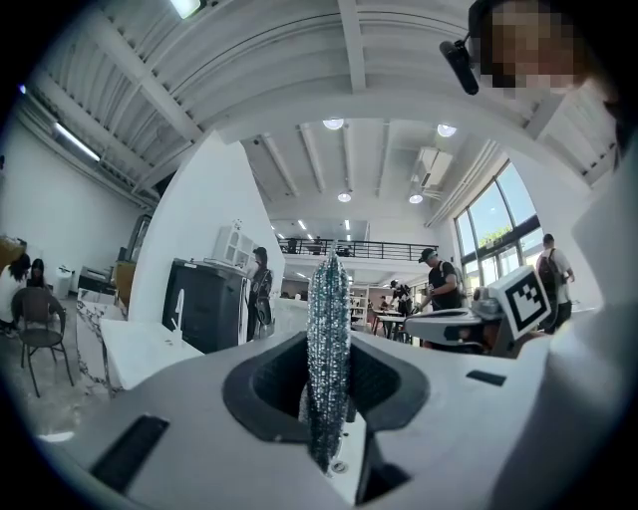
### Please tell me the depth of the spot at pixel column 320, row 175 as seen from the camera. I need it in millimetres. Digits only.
6215

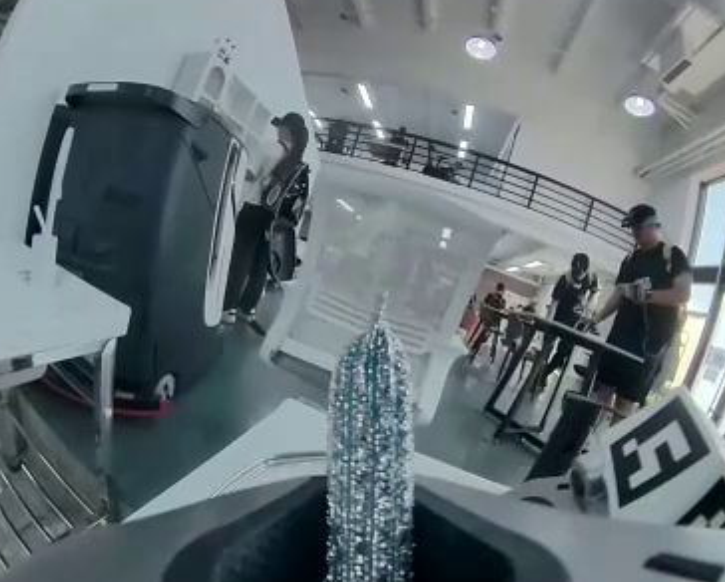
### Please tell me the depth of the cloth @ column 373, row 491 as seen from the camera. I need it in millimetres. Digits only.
66

